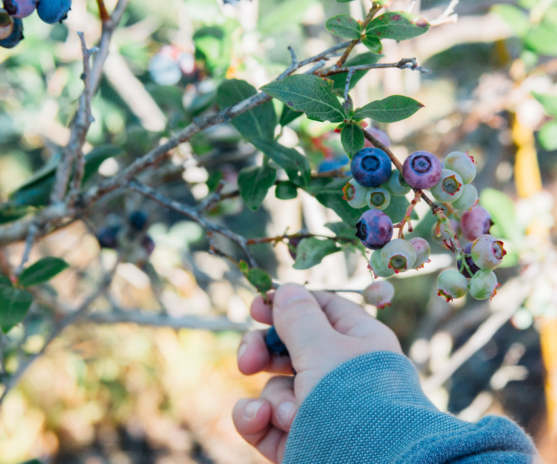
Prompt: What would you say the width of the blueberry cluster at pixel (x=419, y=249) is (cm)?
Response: Approximately 5.8 cm.

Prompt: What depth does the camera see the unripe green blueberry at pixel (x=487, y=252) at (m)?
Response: Approximately 0.180 m.

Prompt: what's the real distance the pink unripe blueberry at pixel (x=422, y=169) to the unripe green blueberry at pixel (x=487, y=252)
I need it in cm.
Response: Approximately 3.5 cm.

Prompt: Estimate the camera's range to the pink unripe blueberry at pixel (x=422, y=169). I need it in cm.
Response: Approximately 17.7 cm.

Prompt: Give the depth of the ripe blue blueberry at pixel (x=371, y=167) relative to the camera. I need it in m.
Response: Approximately 0.184 m.

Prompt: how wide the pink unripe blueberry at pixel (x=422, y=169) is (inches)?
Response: Approximately 0.5 in.

